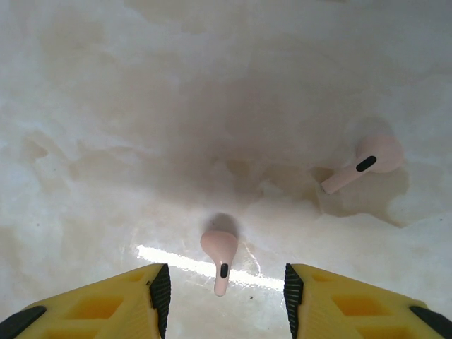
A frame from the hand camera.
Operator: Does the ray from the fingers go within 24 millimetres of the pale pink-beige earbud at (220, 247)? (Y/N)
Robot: Y
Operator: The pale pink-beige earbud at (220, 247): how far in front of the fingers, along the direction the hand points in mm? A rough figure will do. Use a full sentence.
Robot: The approach-axis offset between the TCP and the pale pink-beige earbud at (220, 247) is 27 millimetres.
